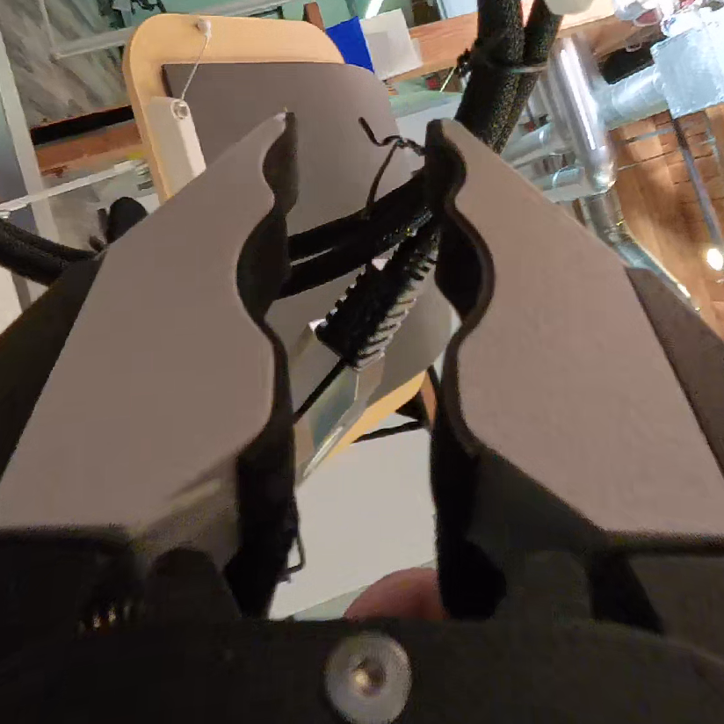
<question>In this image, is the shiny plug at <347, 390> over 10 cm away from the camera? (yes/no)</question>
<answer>yes</answer>
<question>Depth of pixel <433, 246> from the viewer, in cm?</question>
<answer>16 cm</answer>
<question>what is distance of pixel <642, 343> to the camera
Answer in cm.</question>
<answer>8 cm</answer>
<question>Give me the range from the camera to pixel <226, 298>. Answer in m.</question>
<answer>0.09 m</answer>
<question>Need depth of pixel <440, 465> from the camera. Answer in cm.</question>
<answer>8 cm</answer>
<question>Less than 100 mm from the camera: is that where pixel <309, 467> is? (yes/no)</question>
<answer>no</answer>
